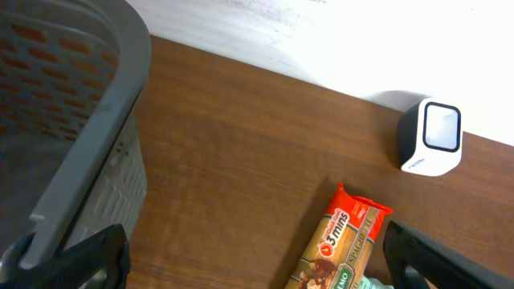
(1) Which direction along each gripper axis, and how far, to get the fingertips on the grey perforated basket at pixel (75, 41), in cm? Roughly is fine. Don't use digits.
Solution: Fifteen centimetres left, six centimetres up and sixteen centimetres forward.
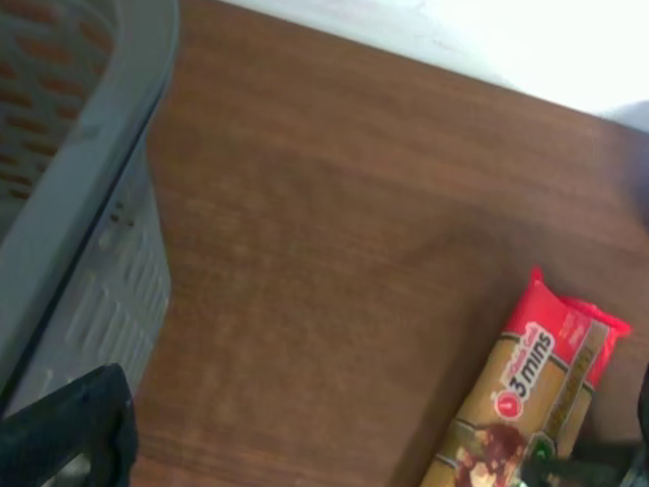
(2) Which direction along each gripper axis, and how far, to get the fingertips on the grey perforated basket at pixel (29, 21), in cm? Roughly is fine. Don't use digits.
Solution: Sixteen centimetres left, five centimetres up and seventeen centimetres forward.
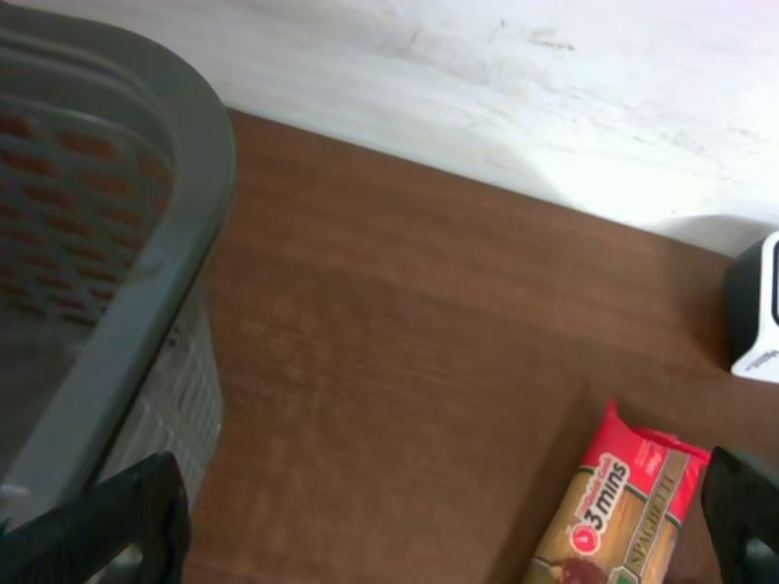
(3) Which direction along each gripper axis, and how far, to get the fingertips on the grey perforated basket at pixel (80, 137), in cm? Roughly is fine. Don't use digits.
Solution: Sixteen centimetres left, three centimetres up and seventeen centimetres forward.
